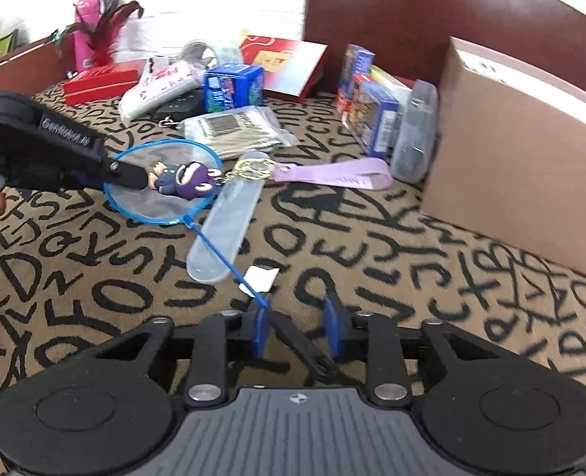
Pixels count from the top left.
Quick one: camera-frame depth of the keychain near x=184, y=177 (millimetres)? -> It's about 209 mm away.
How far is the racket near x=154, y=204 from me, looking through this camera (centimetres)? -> The depth is 21.6 cm.
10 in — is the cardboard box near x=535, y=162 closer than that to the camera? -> yes
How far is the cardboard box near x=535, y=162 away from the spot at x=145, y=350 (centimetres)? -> That's roughly 22.6 cm.
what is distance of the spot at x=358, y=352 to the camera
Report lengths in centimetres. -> Depth: 8.7 cm.
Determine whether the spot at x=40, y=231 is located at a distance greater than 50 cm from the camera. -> no
